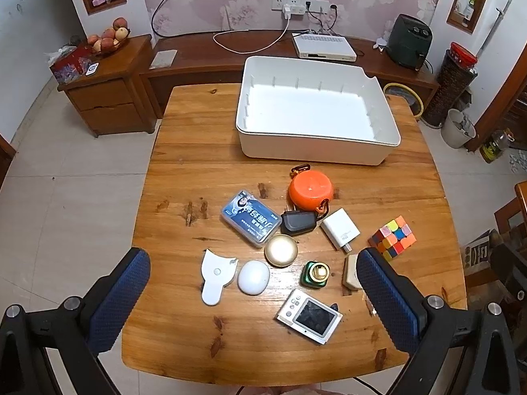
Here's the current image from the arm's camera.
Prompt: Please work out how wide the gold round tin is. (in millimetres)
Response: 54 mm

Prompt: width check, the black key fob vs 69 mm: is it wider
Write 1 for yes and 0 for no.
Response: 0

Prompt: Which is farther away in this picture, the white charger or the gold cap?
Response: The white charger

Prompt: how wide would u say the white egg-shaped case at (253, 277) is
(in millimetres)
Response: 47 mm

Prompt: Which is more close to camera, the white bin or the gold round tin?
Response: The gold round tin

